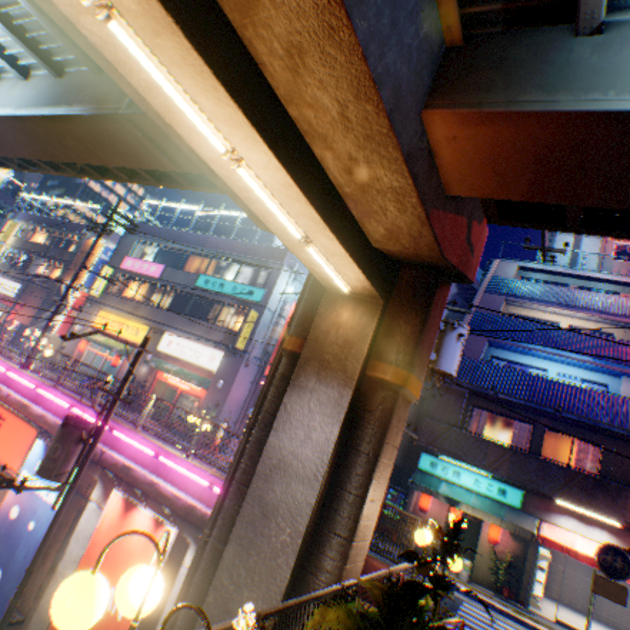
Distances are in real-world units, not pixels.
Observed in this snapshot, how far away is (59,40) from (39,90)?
250cm

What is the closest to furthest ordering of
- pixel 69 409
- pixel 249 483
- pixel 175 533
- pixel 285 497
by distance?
pixel 285 497
pixel 249 483
pixel 175 533
pixel 69 409

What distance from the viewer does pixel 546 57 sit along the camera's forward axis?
569 cm

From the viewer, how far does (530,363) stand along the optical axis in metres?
23.3

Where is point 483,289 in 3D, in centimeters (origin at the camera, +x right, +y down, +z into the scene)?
(986, -164, 2667)

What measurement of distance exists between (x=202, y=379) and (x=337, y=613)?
23.0 m

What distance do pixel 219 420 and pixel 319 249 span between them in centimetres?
2073

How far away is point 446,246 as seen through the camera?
337 inches

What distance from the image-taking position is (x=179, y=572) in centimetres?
1307

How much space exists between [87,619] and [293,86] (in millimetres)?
5328

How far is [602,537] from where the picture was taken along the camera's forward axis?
60.4 feet

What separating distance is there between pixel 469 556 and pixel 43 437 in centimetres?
1953

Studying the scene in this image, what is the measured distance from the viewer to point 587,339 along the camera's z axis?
2237 cm

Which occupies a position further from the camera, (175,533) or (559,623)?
(559,623)

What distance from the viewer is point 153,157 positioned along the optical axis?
11.1m

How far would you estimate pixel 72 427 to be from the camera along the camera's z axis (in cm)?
1304

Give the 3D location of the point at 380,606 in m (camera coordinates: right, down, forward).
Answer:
(0.81, 3.53, 6.06)

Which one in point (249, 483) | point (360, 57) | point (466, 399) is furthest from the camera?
point (466, 399)

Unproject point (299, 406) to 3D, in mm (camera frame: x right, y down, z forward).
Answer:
(-340, 1930, 10294)

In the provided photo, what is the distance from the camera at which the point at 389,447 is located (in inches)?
403

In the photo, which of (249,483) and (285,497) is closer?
(285,497)

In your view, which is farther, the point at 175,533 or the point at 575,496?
the point at 575,496

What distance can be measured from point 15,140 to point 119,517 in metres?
11.7
